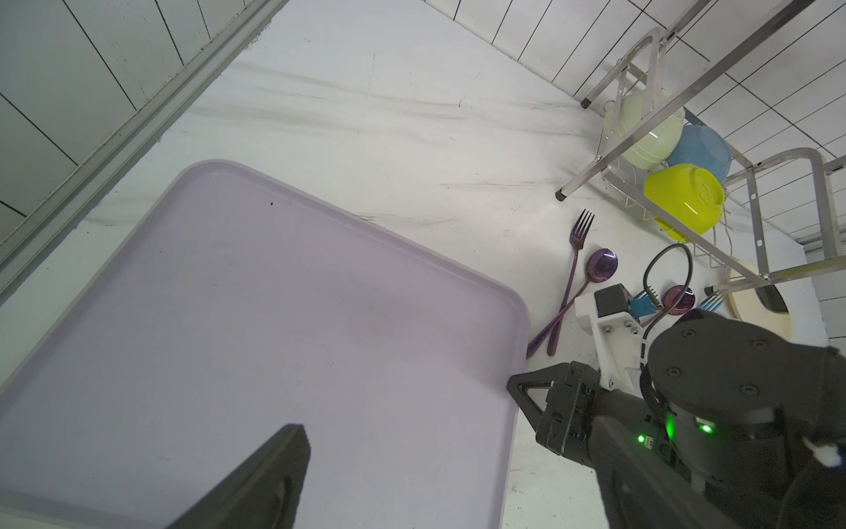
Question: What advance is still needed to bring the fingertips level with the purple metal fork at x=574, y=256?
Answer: 316 mm.

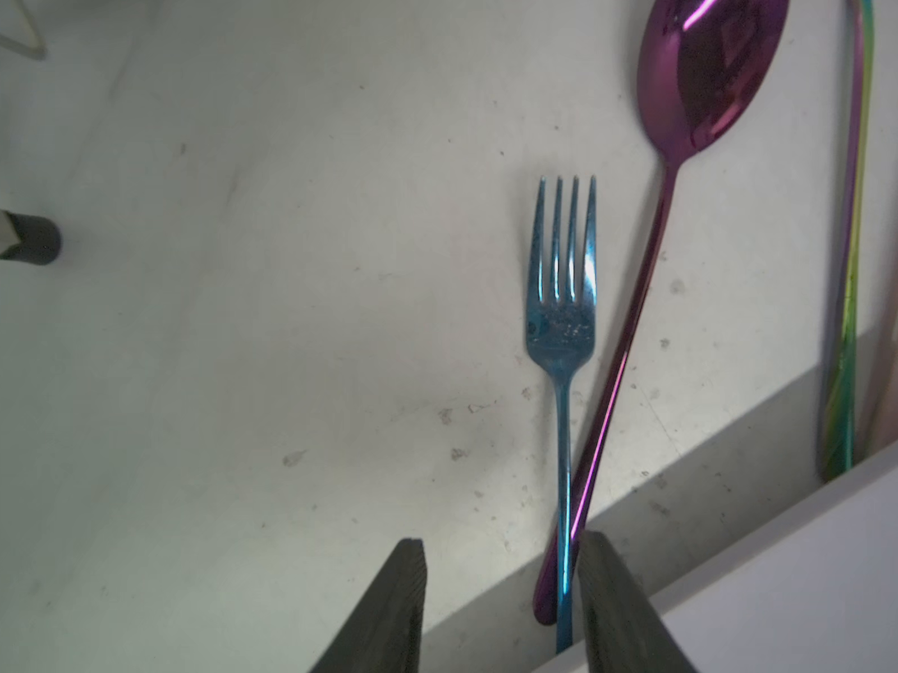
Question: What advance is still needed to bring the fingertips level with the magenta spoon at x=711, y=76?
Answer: 74 mm.

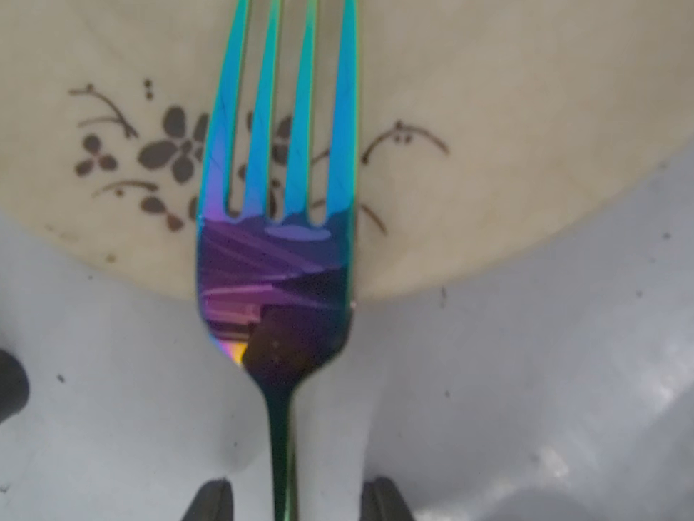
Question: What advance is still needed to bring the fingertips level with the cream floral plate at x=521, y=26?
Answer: 23 mm.

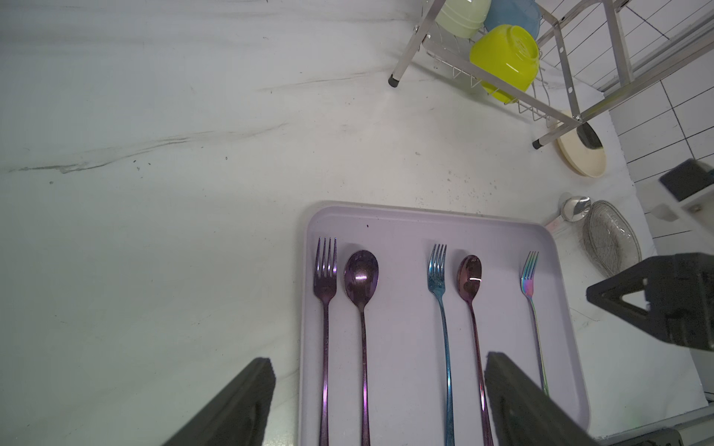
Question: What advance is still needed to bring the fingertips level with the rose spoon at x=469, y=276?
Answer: 186 mm.

